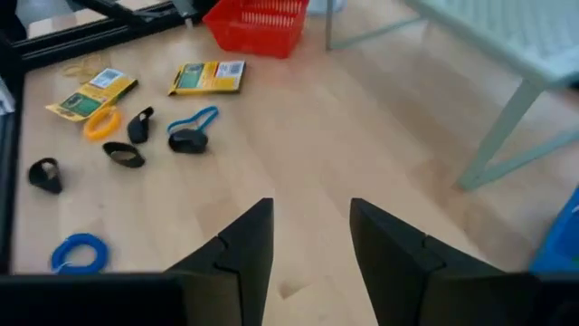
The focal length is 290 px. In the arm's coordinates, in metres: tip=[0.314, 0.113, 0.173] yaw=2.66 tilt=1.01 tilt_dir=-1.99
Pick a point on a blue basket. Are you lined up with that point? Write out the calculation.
Blue basket: at (557, 254)
Where the gripper would land if lowered vertically: (320, 310)
Offset right in the image ≈ 0.191 m
Offset up in the image ≈ 0.031 m
Image right, in the arm's axes = (cos(yaw), sin(yaw)) = (cos(2.66), sin(2.66)) = (-0.886, 0.463)
Image up, in the arm's axes = (-sin(yaw), cos(yaw)) = (-0.463, -0.886)
Move = offset right × image right + offset up × image up = 0.191 × (-0.886, 0.463) + 0.031 × (-0.463, -0.886) = (-0.184, 0.061) m
Goal = tip + move = (0.314, 0.113) + (-0.184, 0.061) = (0.130, 0.174) m
Length of the move = √((-0.184)² + 0.061²) = 0.194 m
Lined up (within 0.02 m)? 0.194 ≥ 0.02, so no
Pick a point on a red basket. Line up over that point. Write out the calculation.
Red basket: at (262, 31)
Where the gripper would land if lowered vertically: (320, 310)
Offset right in the image ≈ -0.065 m
Offset up in the image ≈ 0.383 m
Image right, in the arm's axes = (cos(yaw), sin(yaw)) = (cos(2.66), sin(2.66)) = (-0.886, 0.463)
Image up, in the arm's axes = (-sin(yaw), cos(yaw)) = (-0.463, -0.886)
Move = offset right × image right + offset up × image up = -0.065 × (-0.886, 0.463) + 0.383 × (-0.463, -0.886) = (-0.120, -0.369) m
Goal = tip + move = (0.314, 0.113) + (-0.120, -0.369) = (0.194, -0.256) m
Length of the move = √((-0.120)² + (-0.369)²) = 0.388 m
Lined up already (within 0.02 m)? 0.388 ≥ 0.02, so no
